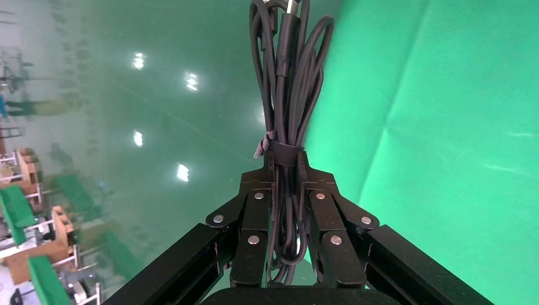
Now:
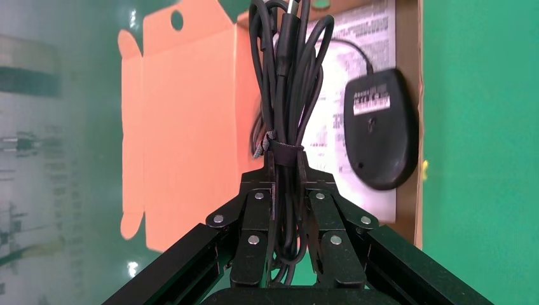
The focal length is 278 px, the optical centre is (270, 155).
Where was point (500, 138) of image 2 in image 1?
out of view
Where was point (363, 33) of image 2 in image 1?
out of view
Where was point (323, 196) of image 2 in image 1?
on the gripper
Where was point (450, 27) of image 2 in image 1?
out of view
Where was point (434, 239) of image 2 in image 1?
out of view
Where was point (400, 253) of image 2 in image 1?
on the gripper
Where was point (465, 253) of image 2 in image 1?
out of view
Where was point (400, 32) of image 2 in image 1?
out of view
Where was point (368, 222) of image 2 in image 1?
on the gripper
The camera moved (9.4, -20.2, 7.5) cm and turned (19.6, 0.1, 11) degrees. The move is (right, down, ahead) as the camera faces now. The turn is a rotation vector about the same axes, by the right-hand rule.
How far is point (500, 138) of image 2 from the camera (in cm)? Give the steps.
In image 1: out of view, so can't triangulate
Estimated depth ≈ 20.7 cm
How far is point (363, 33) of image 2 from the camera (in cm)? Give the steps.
In image 1: out of view, so can't triangulate
Estimated depth ≈ 25.3 cm
